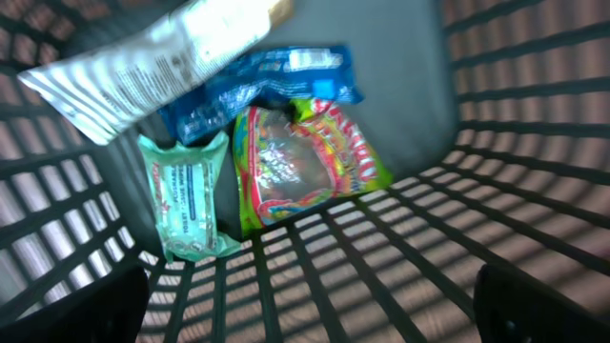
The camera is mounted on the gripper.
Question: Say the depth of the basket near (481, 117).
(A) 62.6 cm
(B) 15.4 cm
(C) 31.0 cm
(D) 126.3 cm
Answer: C

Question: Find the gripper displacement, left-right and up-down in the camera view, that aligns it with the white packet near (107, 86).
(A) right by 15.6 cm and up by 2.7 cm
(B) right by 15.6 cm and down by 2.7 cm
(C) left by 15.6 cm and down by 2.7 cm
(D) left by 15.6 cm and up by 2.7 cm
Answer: D

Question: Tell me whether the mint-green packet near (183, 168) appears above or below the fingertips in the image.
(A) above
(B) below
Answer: A

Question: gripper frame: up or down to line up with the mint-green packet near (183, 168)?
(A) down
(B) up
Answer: A

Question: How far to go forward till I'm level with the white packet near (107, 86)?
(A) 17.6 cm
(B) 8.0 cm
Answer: A

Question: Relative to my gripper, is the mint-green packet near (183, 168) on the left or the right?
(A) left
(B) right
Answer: A

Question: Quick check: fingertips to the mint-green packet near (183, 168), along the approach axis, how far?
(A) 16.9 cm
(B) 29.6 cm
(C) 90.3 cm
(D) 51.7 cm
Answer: A

